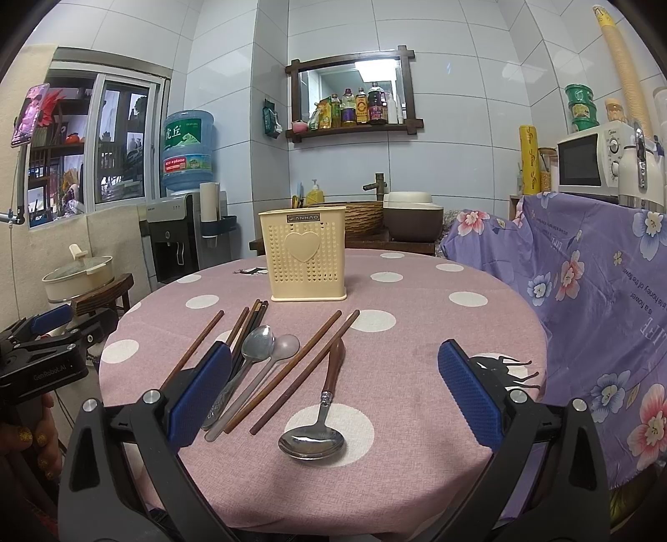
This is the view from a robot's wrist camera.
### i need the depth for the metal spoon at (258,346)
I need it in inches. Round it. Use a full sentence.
Seen from the camera, the metal spoon at (258,346) lies at a depth of 11 inches.

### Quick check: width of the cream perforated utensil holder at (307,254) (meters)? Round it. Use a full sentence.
The real width of the cream perforated utensil holder at (307,254) is roughly 0.13 meters.

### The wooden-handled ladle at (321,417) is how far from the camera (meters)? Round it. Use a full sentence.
Measured from the camera, the wooden-handled ladle at (321,417) is 0.19 meters away.

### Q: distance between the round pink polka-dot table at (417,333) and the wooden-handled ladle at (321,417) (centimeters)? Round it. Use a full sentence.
The 3D distance between the round pink polka-dot table at (417,333) and the wooden-handled ladle at (321,417) comes to 18 centimeters.

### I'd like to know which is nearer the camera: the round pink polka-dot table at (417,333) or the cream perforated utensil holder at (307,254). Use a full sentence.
Measured from the camera, the closer of the round pink polka-dot table at (417,333) and the cream perforated utensil holder at (307,254) is the round pink polka-dot table.

